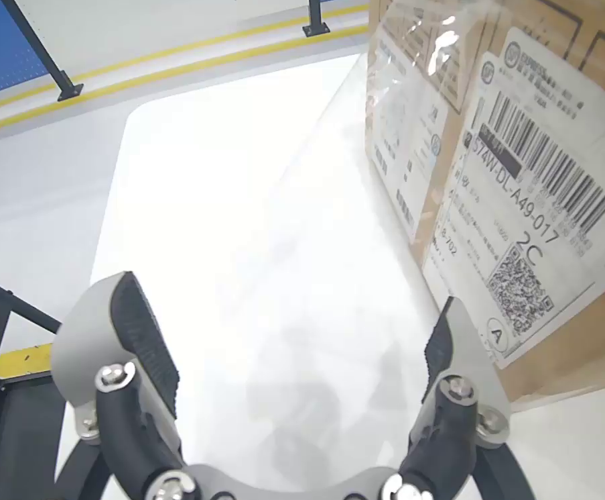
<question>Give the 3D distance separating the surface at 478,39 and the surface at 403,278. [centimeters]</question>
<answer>13.6 cm</answer>
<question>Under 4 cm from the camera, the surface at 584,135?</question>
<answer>no</answer>
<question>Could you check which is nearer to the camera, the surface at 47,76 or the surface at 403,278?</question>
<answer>the surface at 403,278</answer>
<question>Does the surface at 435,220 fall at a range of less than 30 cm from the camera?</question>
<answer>yes</answer>
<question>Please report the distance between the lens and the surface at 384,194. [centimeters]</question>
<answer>26.3 cm</answer>
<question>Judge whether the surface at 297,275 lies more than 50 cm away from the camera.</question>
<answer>no</answer>
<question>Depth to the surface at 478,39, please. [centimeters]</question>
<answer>11.4 cm</answer>
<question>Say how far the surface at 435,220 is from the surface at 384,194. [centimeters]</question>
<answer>9.4 cm</answer>
